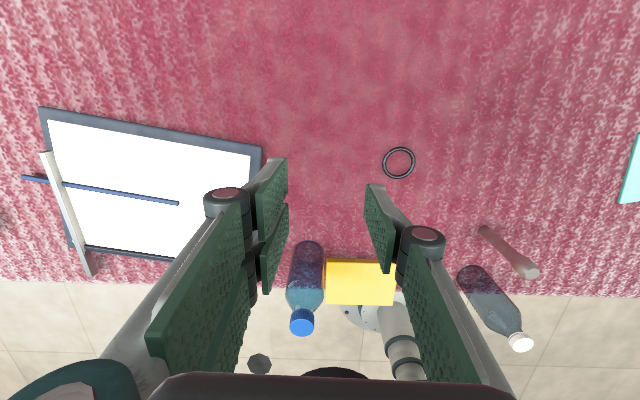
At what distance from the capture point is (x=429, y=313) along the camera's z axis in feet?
0.297

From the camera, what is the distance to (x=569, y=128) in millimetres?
486

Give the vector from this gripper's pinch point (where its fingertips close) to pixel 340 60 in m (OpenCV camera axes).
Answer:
(0.030, -0.240, 0.272)

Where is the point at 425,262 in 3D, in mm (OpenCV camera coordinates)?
(42, 25, 106)

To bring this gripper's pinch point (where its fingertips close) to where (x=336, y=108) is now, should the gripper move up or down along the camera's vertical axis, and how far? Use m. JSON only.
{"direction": "up", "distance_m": 0.170}

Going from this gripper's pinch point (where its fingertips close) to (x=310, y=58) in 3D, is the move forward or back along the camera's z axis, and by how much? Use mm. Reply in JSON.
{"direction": "forward", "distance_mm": 271}

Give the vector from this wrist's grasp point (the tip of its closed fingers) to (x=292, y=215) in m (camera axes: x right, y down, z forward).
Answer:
(-0.061, 0.024, 0.386)

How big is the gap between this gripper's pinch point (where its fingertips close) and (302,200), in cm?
37.5

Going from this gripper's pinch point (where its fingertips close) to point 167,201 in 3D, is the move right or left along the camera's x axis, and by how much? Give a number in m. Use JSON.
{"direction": "left", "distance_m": 0.302}

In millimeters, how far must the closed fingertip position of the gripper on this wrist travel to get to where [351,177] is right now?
360

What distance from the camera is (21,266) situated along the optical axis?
62.3 cm

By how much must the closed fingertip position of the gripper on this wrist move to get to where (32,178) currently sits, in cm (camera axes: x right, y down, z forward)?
(-55.3, -4.9, 33.8)

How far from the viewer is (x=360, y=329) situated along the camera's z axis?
1.713m

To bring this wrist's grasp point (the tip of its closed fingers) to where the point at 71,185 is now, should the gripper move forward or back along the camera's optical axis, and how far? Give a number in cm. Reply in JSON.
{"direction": "forward", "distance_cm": 34.2}

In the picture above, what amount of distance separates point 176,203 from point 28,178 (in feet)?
0.920

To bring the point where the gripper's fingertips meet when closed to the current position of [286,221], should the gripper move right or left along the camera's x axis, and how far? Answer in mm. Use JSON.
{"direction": "left", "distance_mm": 28}

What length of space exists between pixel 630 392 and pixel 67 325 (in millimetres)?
3886

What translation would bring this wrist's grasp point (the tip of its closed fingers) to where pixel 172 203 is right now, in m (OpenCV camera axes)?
(-0.292, -0.002, 0.351)

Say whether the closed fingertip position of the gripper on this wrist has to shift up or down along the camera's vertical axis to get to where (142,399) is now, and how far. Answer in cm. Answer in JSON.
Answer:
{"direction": "down", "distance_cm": 2.8}
